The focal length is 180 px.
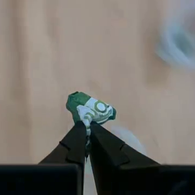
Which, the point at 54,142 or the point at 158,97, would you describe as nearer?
the point at 54,142

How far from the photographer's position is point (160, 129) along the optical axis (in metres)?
0.300

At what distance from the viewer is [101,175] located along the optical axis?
0.078 m

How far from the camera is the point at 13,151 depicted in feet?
0.742

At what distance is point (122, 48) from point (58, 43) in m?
0.101

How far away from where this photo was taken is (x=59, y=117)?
0.248 metres

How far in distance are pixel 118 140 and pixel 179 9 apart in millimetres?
320

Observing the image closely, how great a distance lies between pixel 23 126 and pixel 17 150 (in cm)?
3.4

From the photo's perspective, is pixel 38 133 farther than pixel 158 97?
No

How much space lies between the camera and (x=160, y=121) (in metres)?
0.300

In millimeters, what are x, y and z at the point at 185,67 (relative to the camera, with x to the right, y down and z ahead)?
(147, -51, 319)

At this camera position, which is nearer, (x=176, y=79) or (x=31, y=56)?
(x=31, y=56)

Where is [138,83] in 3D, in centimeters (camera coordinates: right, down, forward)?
(6.4, -2.3, 29.0)

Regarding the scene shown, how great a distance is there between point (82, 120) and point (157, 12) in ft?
0.905

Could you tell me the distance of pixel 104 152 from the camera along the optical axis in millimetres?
72

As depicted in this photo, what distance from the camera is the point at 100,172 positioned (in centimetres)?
7.8

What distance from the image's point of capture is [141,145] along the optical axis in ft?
0.947
